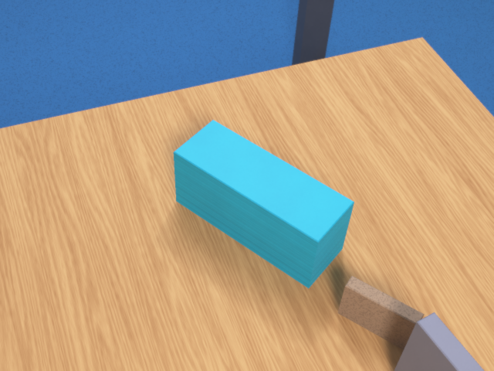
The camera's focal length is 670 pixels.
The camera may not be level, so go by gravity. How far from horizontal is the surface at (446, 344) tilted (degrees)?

0

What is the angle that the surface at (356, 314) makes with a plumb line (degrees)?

0

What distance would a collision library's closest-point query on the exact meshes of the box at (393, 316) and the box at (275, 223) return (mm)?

30

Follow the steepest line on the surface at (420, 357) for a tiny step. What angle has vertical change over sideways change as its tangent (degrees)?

90

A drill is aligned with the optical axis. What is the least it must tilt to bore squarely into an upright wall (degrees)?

49

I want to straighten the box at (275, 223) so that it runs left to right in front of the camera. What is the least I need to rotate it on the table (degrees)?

38

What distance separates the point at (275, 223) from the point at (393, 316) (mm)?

114

